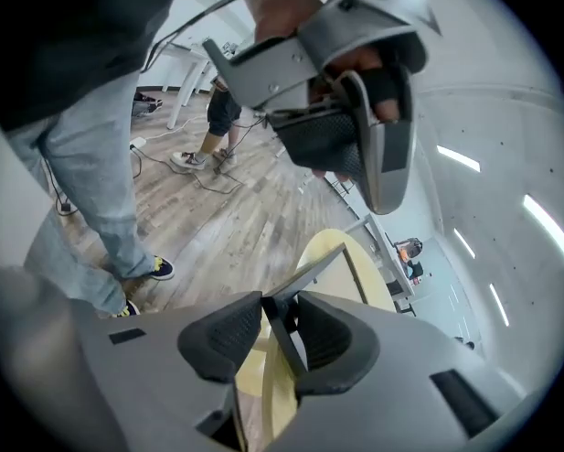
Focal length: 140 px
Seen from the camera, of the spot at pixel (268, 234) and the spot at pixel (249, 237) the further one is the spot at pixel (268, 234).
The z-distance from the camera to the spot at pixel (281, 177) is 208 centimeters.
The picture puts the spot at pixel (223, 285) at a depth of 75 centimeters.
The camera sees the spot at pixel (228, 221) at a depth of 101 centimeters.
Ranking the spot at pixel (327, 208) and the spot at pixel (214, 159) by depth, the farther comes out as the spot at pixel (327, 208).
